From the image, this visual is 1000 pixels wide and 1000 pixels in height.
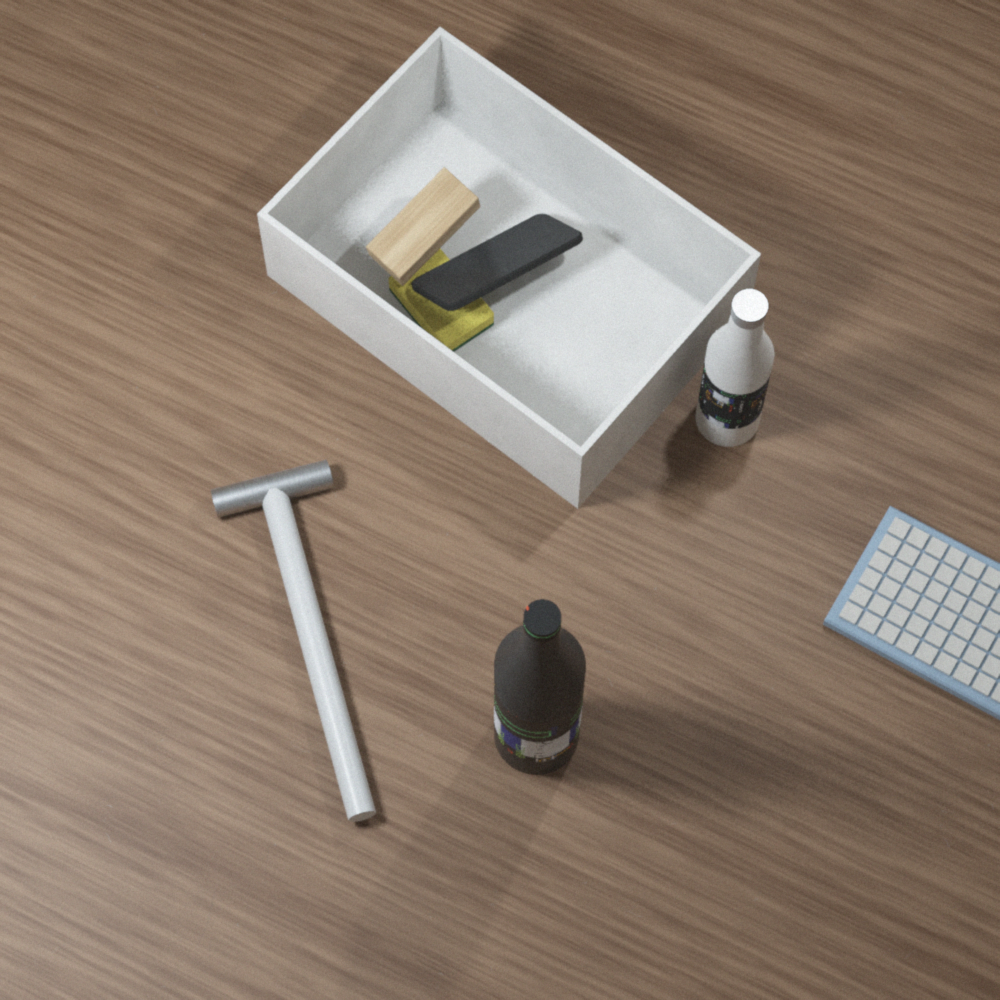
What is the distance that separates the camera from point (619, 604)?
7.807 ft

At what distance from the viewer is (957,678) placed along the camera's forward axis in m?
2.335

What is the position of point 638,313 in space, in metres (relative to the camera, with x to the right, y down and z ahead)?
(0.131, -0.177, 2.490)

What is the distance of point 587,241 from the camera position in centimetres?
252.0

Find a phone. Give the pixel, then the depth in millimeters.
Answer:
(496,261), 2458 millimeters

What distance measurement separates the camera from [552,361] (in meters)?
2.470

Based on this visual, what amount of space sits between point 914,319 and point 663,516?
1.038 ft

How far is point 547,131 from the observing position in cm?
247.4

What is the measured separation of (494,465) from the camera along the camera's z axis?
2.432 metres

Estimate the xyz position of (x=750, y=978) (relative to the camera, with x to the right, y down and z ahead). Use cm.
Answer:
(21.5, 41.0, 224.8)

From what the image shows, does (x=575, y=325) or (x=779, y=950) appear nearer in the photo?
(x=779, y=950)

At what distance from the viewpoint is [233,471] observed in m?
2.429

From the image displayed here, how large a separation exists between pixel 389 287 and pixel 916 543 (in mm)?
550

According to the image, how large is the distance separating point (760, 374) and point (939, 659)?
0.992ft

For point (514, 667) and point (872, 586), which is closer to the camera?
point (514, 667)

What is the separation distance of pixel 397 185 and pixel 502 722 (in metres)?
0.594

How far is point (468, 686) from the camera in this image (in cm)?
234.9

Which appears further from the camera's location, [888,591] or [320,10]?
[320,10]
